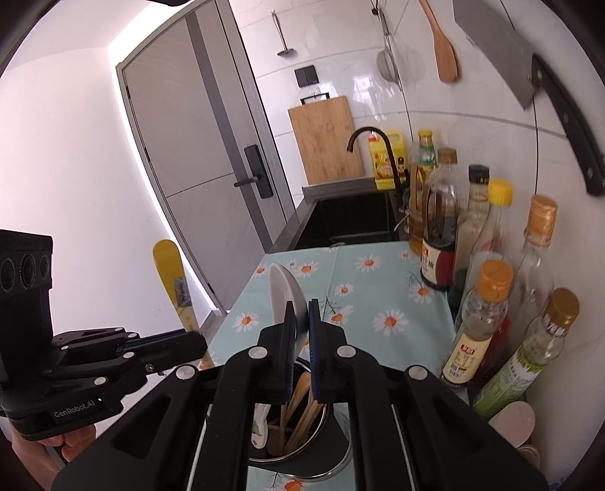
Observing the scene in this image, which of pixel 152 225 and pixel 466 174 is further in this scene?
pixel 152 225

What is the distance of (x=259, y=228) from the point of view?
4.270 feet

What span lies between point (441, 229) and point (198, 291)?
1780mm

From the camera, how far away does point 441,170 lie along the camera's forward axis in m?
0.312

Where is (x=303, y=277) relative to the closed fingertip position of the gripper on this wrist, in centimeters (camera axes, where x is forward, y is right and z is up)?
(42.8, 0.8, -2.7)

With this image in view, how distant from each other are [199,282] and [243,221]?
0.747 metres

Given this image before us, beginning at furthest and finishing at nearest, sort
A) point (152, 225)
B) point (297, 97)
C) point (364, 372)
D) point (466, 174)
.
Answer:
point (152, 225), point (297, 97), point (466, 174), point (364, 372)

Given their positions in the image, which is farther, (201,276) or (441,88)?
(201,276)

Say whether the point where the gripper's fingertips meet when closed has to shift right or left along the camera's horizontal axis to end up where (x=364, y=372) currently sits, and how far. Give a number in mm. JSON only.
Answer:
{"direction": "right", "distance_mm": 20}

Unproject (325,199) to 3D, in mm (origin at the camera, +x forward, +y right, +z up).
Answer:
(985, 112, 220)

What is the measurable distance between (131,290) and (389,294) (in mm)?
1457

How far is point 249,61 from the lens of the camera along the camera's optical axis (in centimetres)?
77.4

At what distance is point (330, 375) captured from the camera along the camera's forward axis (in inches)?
2.86

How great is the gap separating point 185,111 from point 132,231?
80.9 cm

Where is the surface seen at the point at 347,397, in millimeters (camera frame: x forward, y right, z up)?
(67, 16, -51)

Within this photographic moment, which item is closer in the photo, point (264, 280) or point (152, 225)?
point (264, 280)

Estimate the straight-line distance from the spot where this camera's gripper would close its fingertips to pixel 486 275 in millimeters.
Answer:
157

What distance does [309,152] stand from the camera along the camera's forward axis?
37.41 inches

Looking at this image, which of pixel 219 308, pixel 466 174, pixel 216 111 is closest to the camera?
pixel 466 174

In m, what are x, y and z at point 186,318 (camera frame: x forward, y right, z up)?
(0.127, -0.069, -0.042)

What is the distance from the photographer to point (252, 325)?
46.1 centimetres

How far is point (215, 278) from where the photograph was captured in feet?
5.382

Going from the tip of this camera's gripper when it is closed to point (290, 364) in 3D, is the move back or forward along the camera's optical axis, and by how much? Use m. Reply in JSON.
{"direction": "back", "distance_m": 0.052}

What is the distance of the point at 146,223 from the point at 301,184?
1.071m

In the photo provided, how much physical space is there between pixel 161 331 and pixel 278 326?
5.453ft

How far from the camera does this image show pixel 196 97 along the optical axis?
3.043 feet

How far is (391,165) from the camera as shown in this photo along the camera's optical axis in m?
0.773
